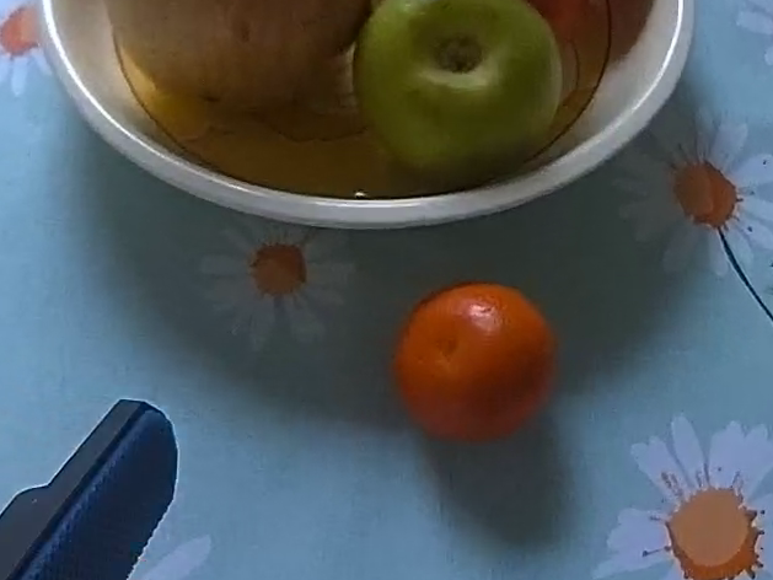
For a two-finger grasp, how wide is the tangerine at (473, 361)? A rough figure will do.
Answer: Around 4 centimeters.
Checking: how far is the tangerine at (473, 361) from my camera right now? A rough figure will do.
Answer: Around 16 centimeters.
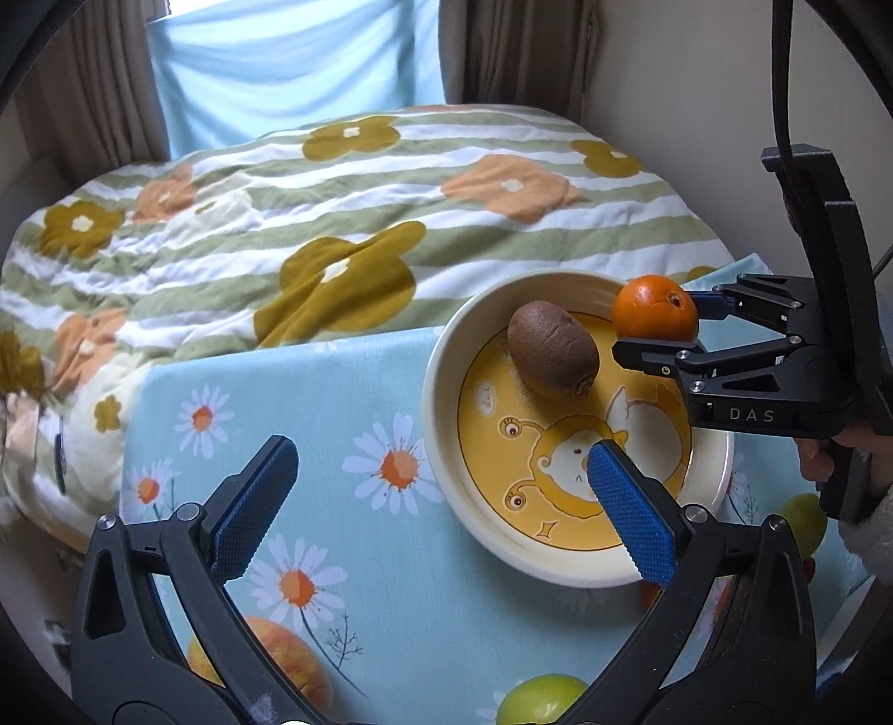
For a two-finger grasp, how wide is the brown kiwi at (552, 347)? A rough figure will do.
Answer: Around 5 centimeters.
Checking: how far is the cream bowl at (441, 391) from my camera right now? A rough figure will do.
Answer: Around 18 centimeters.
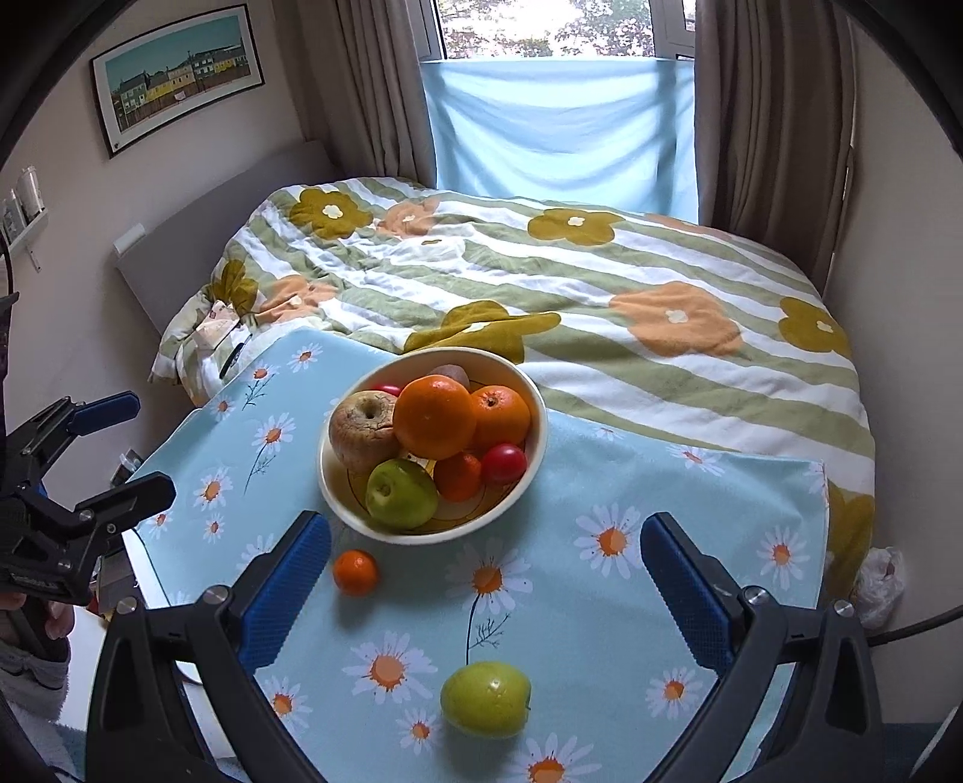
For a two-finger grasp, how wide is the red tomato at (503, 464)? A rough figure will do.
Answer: Around 3 centimeters.
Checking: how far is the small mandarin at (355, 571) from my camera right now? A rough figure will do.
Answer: Around 23 centimeters.
